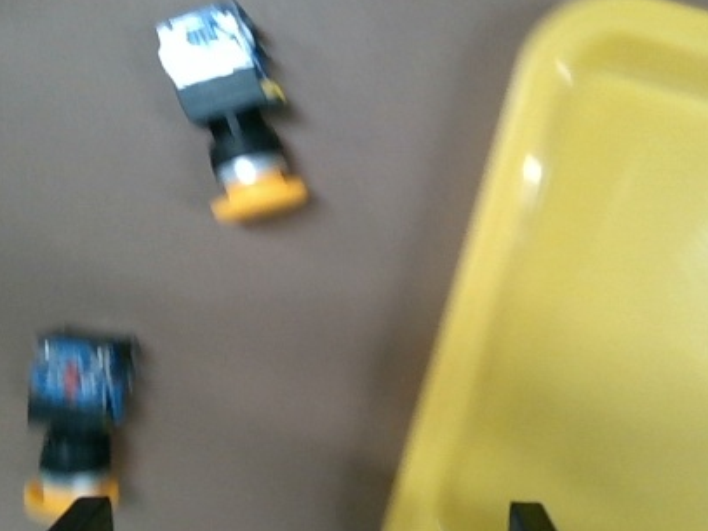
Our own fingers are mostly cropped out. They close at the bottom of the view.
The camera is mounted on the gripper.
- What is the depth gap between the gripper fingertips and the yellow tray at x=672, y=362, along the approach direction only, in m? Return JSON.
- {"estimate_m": 0.127}
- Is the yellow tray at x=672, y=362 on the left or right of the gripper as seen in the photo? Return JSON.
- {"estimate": "right"}
